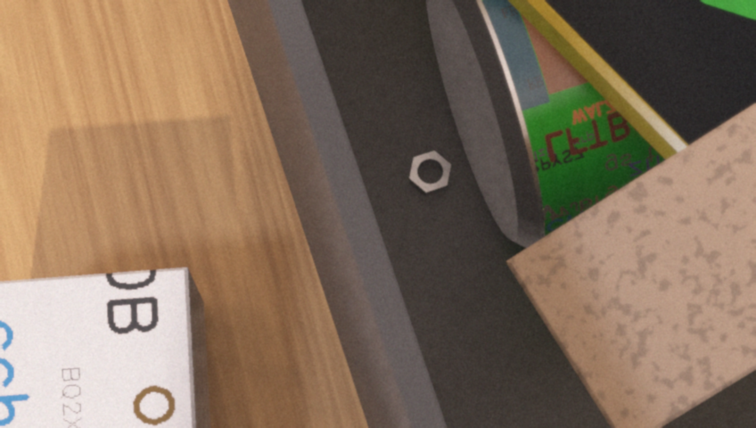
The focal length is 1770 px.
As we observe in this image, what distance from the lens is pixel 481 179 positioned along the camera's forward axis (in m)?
0.44

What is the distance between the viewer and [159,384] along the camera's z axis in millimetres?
401

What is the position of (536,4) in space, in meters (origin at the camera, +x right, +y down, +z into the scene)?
(0.034, -0.045, 0.378)

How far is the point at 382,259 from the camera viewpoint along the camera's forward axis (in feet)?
0.90

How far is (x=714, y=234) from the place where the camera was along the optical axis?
321 mm

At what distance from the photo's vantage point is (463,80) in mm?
416

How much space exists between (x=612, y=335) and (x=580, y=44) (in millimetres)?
77

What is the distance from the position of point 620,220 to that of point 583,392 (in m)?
0.12

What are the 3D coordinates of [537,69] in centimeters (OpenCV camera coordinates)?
(3.4, -3.1, 38.2)

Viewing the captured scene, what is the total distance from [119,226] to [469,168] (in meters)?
0.09

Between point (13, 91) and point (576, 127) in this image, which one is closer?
point (576, 127)

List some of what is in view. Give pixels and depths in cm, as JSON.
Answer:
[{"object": "nut", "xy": [430, 160], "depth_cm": 45.0}]

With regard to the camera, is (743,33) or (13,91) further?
(13,91)

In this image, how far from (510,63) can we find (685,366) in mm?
89

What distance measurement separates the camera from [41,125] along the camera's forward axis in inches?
18.07

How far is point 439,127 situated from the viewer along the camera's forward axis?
1.494 feet

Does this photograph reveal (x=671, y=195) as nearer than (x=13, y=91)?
Yes

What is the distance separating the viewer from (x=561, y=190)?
0.39 meters
